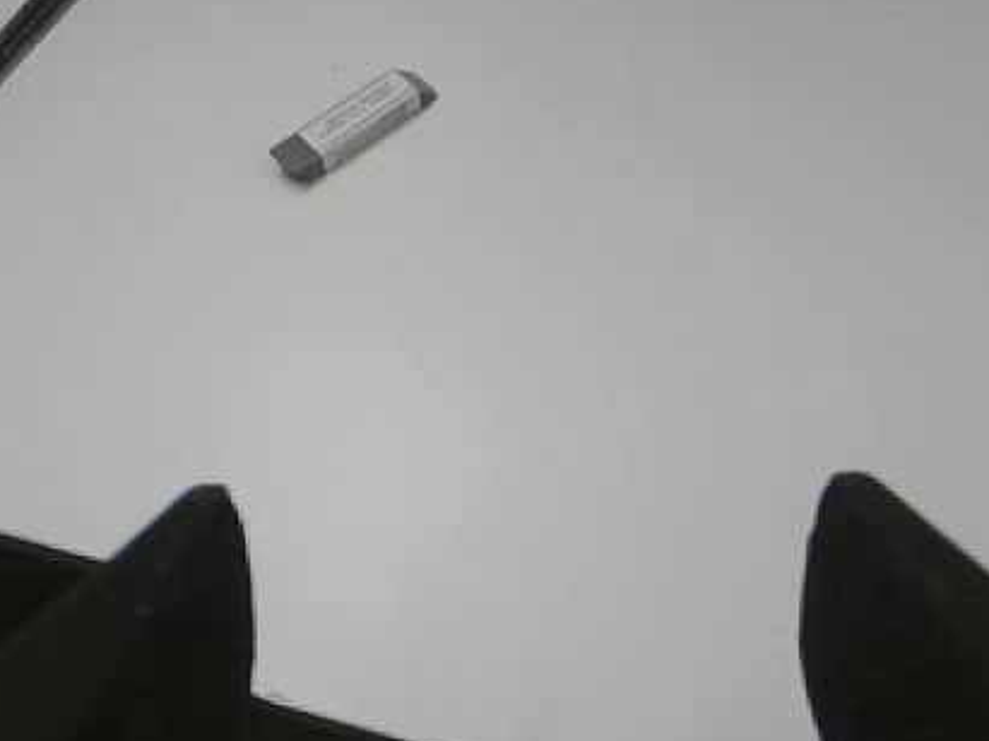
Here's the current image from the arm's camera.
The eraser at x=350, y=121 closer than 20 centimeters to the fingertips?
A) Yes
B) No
B)
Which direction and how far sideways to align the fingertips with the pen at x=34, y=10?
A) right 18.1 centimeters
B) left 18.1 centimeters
B)
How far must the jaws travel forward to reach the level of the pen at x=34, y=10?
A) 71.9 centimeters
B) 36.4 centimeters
B)
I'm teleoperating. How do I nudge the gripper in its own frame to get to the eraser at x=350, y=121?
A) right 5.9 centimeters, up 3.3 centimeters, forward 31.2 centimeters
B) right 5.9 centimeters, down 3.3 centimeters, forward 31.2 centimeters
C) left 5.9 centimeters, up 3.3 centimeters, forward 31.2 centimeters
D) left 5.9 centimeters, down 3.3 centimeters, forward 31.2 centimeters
D)
